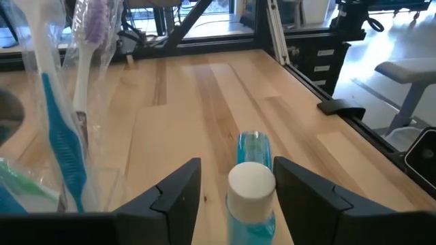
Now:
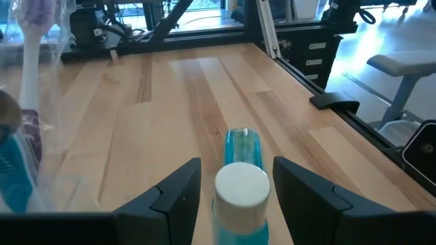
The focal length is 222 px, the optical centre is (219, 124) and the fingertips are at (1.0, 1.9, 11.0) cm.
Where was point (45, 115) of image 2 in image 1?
[92, 116]
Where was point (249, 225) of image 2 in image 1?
[258, 215]
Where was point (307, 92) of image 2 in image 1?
[315, 98]
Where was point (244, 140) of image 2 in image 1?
[255, 142]
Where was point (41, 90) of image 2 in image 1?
[89, 94]
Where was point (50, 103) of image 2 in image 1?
[95, 105]
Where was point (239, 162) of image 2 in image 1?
[248, 162]
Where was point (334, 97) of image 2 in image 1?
[341, 104]
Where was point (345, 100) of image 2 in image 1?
[352, 106]
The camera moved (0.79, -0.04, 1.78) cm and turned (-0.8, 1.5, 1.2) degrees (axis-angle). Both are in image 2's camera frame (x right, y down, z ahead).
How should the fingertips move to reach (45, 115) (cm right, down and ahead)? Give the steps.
Match in image 1: (92, 116)
Lens distortion: small
Corrected for the turn = (92, 116) rotated by (0.8, -1.5, -1.2) degrees = (84, 116)
Parallax in x = 84 - 45 = 39 px
Pixels from centre = 84 - 219 = -135 px
Depth = (focal length * move right - pixels from centre * move ahead) / parallax = (222 * 0.79 - (-135) * 1.78) / 39 = (175.38 - (-240.3)) / 39 = 415.68 / 39 = 10.7 cm
Right of the camera = (x - centre x) * depth / focal length = (45 - 219) * 10.7 / 222 = -8.4 cm
Down from the camera = (y - centre y) * depth / focal length = (115 - 124) * 10.7 / 222 = -0.4 cm
From the fingertips = (right, down, depth) - fingertips = (-8.4, -0.4, 10.7) - (1.0, 1.9, 11.0) = (-9.4, -2.3, -0.3) cm
Is that point where the fingertips would close? no
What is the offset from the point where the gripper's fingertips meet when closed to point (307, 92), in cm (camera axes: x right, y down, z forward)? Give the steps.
Match in image 1: (315, 98)
Lens distortion: small
Corrected for the turn = (315, 98) rotated by (0.8, -1.5, -1.2) degrees = (308, 93)
Parallax in x = 308 - 307 = 1 px, too small to triangulate
Depth by eye ~ 32.8 cm
Right of the camera = (x - centre x) * depth / focal length = (307 - 219) * 32.8 / 222 = 13.0 cm
Down from the camera = (y - centre y) * depth / focal length = (92 - 124) * 32.8 / 222 = -4.7 cm
From the fingertips = (right, down, depth) - fingertips = (13.0, -4.7, 32.8) - (1.0, 1.9, 11.0) = (12.0, -6.6, 21.8) cm
Is that point where the fingertips would close? no
